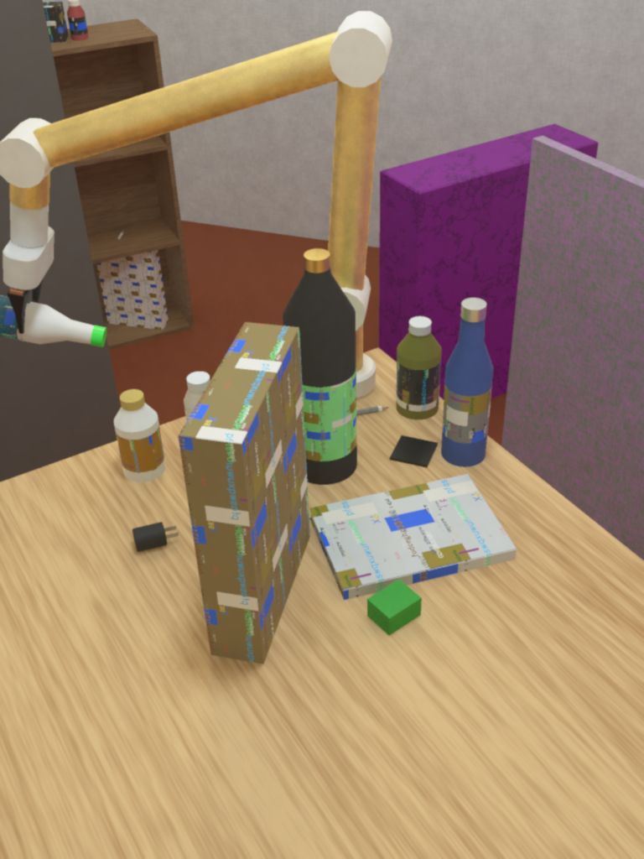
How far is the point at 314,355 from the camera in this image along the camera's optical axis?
1.16 m

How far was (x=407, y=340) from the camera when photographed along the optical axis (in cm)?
133.4

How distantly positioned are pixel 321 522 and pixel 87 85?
220.6 centimetres

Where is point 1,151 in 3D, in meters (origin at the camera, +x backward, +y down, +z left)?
(-1.268, -0.361, 0.417)

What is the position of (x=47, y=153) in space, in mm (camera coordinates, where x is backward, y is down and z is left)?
(-1273, -360, 358)

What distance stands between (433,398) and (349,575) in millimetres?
353

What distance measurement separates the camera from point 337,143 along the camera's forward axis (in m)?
1.23

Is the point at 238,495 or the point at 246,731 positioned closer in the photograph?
the point at 238,495

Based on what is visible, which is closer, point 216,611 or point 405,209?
point 216,611

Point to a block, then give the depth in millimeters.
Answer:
[394, 606], 1068 millimeters

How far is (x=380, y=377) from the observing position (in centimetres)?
147.7

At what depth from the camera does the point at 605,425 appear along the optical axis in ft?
5.19

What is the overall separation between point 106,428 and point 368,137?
5.055 feet

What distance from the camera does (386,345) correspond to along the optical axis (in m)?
2.79

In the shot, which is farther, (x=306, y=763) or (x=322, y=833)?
(x=306, y=763)

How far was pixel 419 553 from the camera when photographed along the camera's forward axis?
45.22 inches

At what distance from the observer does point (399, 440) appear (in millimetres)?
1342

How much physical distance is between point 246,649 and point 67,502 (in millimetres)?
367
